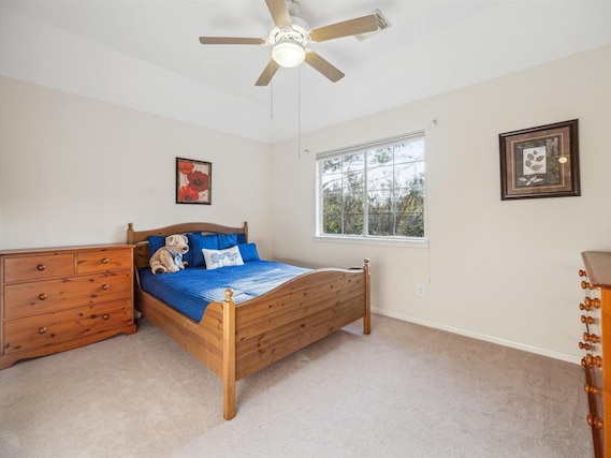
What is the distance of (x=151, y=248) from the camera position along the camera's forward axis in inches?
122

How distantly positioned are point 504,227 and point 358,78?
2225 mm

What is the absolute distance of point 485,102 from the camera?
8.74 feet

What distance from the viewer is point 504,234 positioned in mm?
2601

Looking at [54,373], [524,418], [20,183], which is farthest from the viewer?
[20,183]

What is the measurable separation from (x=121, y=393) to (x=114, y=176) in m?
2.20

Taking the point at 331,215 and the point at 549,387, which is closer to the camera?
the point at 549,387

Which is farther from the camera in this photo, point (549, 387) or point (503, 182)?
point (503, 182)

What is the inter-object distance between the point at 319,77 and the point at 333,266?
238 cm

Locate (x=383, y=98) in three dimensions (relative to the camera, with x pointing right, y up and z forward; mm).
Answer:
(892, 1502, 3273)

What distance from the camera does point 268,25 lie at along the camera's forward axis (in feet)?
8.32

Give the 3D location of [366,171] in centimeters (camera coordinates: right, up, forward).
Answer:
(77, 73, 360)

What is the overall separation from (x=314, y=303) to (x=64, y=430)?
5.46ft

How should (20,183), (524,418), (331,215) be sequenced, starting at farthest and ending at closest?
1. (331,215)
2. (20,183)
3. (524,418)

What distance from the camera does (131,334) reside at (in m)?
2.71

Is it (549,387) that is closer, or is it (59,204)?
(549,387)

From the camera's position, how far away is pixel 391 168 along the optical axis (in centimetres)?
337

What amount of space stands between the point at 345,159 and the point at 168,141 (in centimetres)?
227

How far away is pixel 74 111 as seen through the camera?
2727 millimetres

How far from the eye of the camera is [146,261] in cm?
318

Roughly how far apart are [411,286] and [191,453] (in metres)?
2.51

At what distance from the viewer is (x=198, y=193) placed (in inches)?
145

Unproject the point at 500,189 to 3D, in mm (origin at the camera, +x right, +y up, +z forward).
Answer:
(1738, 354, 2594)
